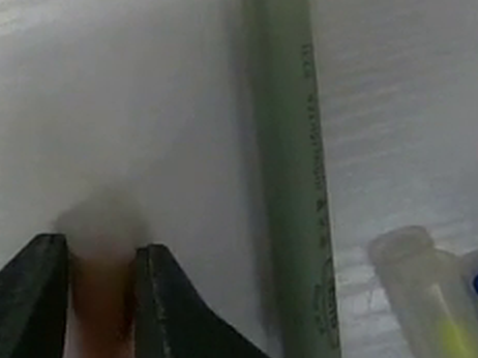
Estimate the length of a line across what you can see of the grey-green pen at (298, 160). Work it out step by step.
True size ~ 1.1 cm
Endpoints: (260, 164), (324, 159)
Size in the image = sqrt((324 - 260)**2 + (164 - 159)**2) = 64 px
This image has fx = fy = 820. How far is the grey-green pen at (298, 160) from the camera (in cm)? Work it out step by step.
Depth = focal length * true size / size in the image = 820 * 1.1 / 64 = 14.1 cm
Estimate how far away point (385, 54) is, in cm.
14.5
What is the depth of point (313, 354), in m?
0.152
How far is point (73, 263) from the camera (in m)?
0.151
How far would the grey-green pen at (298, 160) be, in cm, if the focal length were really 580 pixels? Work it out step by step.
Depth = focal length * true size / size in the image = 580 * 1.1 / 64 = 10.0 cm
